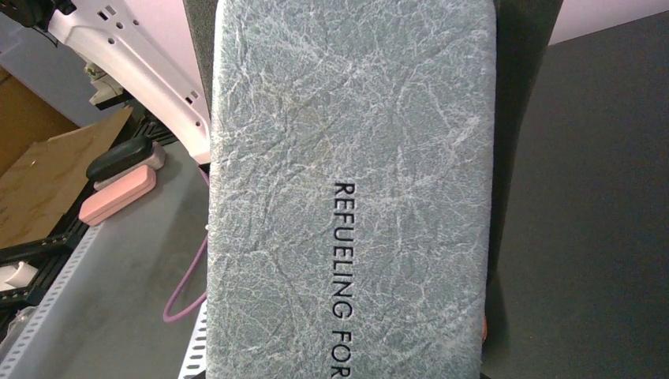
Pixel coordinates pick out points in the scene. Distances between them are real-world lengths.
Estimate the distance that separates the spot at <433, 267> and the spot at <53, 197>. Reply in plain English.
About 307 centimeters apart.

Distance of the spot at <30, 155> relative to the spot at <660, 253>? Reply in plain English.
Around 429 centimeters, point to point.

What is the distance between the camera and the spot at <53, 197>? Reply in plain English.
Close to 240 centimeters.

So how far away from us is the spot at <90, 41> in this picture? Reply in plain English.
Its depth is about 33 centimeters.

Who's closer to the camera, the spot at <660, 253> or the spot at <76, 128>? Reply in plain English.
Looks like the spot at <660, 253>.

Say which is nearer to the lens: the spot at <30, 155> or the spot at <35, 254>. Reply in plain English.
I'd say the spot at <35, 254>.

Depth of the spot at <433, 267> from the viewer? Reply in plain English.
8 centimeters, roughly.

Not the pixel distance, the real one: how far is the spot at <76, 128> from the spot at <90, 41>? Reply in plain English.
About 368 centimeters.

